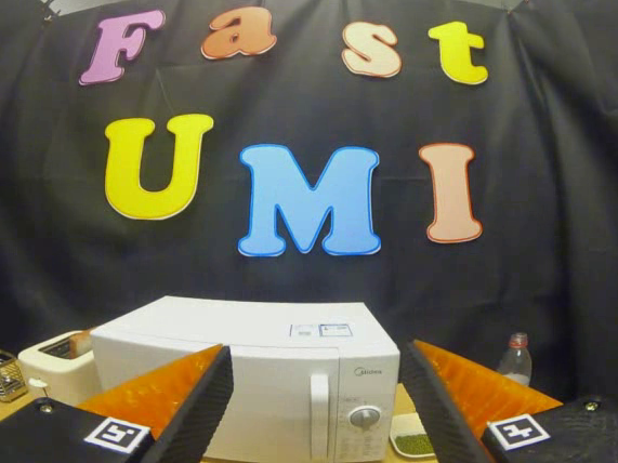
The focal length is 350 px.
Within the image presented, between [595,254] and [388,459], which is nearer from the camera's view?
[388,459]

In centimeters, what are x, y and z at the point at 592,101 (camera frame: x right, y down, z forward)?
(67.9, -34.5, 58.8)

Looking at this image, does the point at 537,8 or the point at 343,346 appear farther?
the point at 537,8

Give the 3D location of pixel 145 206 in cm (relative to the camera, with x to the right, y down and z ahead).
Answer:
(-41.4, -6.8, 83.0)

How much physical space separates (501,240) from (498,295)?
0.162 m

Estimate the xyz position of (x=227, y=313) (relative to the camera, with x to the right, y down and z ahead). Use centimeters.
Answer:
(-12.7, 14.8, 53.4)

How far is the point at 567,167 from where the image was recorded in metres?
0.692

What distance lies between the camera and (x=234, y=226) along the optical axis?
839 mm

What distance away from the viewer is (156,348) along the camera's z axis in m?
0.367

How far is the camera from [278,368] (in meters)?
0.368

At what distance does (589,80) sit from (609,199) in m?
0.342

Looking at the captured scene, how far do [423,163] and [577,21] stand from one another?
660 mm

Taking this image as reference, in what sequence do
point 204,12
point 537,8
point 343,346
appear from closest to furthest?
1. point 343,346
2. point 537,8
3. point 204,12

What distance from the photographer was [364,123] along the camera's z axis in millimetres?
851

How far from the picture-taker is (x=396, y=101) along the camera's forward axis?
2.798 feet

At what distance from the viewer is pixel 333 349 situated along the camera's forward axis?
0.378 metres

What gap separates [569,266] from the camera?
2.269 ft

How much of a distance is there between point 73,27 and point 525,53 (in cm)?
151.4

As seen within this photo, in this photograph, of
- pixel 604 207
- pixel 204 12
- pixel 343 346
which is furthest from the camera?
pixel 204 12

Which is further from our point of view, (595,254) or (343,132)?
(343,132)

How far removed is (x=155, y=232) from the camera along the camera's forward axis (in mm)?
831

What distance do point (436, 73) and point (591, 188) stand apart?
551 mm

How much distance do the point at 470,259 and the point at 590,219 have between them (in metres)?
0.326
